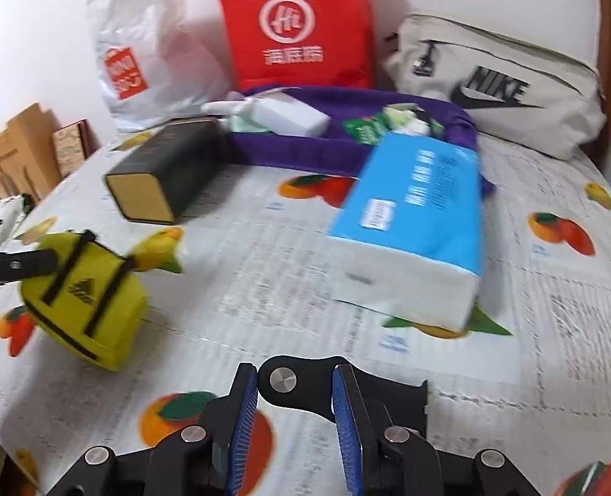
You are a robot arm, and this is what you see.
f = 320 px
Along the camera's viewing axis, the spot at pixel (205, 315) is 20.9 cm out.
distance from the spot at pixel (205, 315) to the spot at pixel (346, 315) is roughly 9.5 cm
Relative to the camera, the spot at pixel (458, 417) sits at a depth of 14.0 cm.
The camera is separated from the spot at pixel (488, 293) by 20.1 cm.
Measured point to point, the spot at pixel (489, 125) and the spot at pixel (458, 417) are 41.9 cm apart.
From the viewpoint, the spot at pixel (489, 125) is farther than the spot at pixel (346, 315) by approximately 19.5 cm.
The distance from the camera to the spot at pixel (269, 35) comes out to 43.9 cm.
